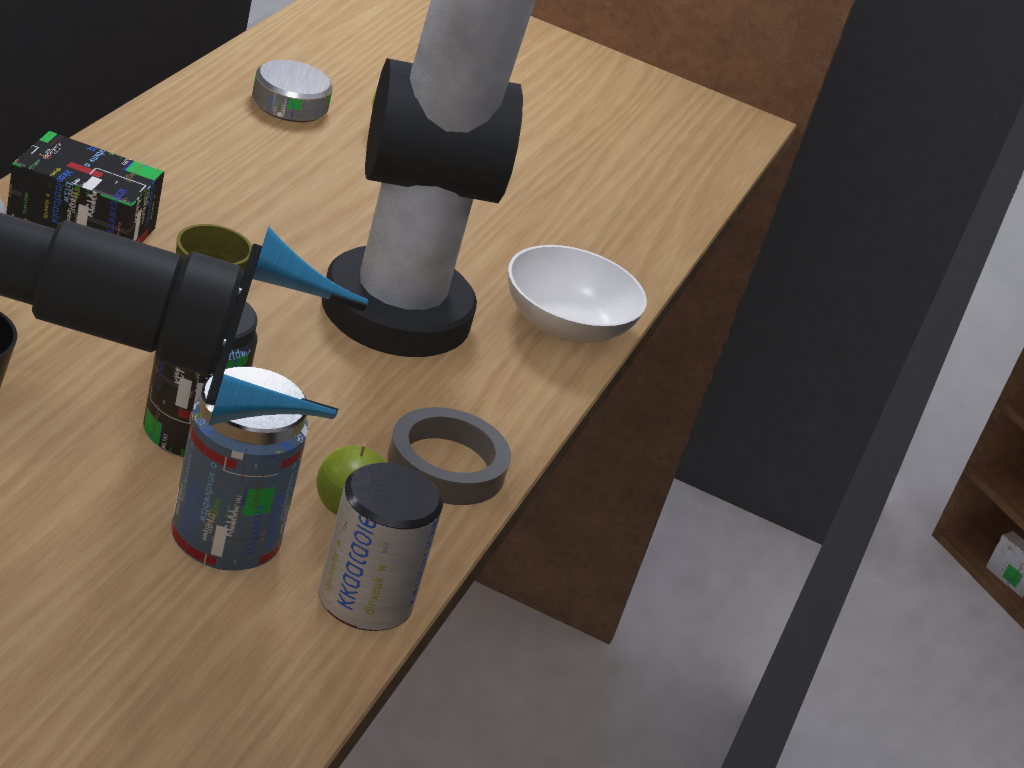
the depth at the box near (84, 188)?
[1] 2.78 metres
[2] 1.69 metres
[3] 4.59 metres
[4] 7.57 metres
[2] 1.69 metres
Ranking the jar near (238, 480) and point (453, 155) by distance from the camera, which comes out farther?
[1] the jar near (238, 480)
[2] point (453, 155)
[2] point (453, 155)
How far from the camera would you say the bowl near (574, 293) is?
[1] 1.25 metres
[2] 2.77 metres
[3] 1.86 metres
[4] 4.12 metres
[3] 1.86 metres
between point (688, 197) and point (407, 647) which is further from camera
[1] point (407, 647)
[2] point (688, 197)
[2] point (688, 197)
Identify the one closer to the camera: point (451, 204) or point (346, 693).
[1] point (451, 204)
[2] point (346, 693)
[2] point (346, 693)
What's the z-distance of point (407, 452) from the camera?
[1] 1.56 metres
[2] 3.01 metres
[1] 1.56 metres
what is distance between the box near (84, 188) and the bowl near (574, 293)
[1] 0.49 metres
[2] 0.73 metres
[1] 0.49 metres
